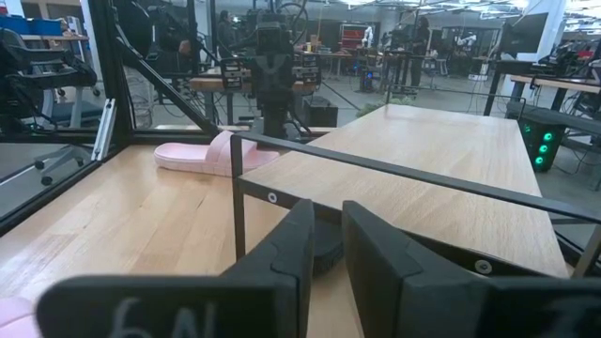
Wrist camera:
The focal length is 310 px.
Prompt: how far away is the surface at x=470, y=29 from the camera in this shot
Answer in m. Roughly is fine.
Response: It's roughly 3.95 metres from the lens.

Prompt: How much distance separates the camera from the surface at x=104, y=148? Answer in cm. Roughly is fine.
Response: 65 centimetres, roughly.

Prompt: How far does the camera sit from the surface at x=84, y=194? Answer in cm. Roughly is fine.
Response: 50 centimetres.

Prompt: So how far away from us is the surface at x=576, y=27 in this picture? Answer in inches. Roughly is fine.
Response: Approximately 128 inches.

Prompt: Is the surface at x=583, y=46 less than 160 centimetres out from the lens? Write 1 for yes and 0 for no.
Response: 0

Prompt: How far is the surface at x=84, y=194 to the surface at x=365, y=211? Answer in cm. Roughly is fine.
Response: I get 55 centimetres.

